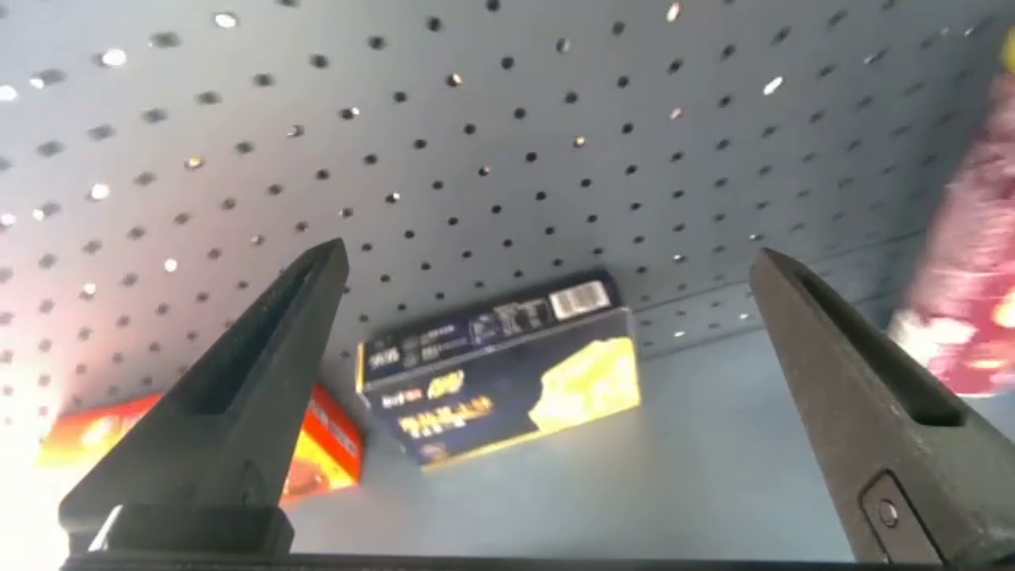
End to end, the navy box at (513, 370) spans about 0.160 metres.
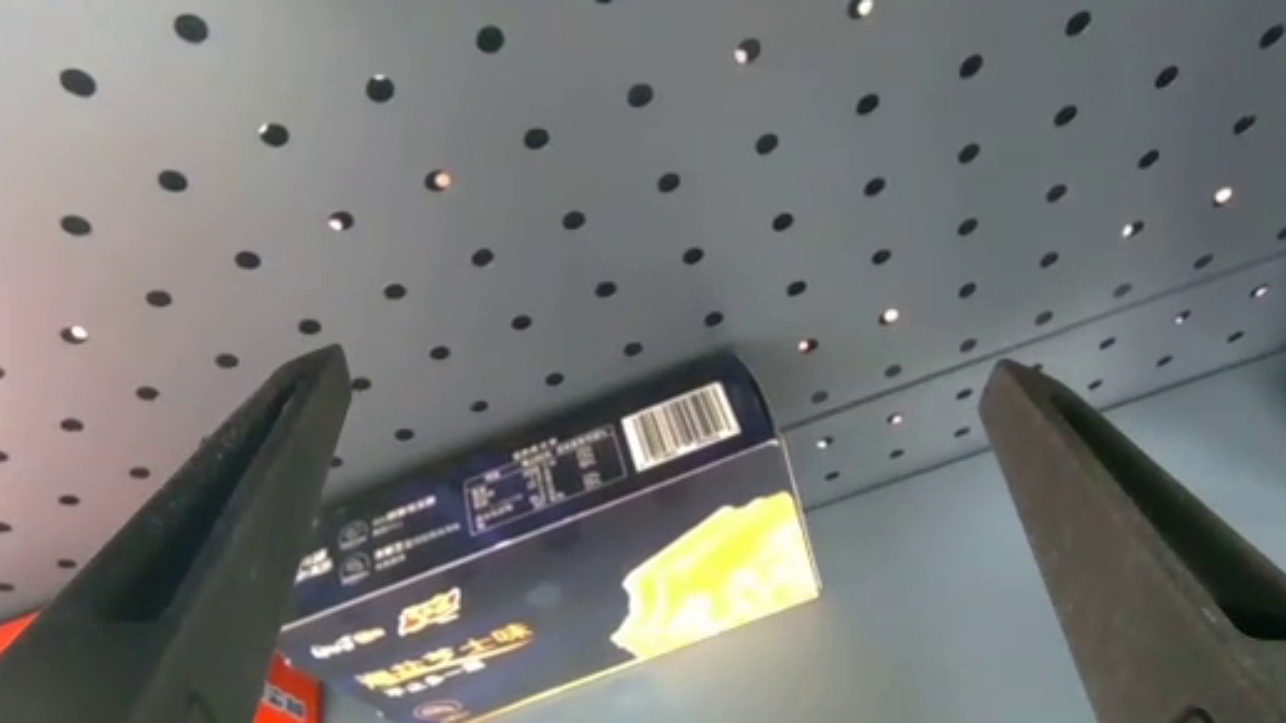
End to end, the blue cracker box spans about 0.157 metres.
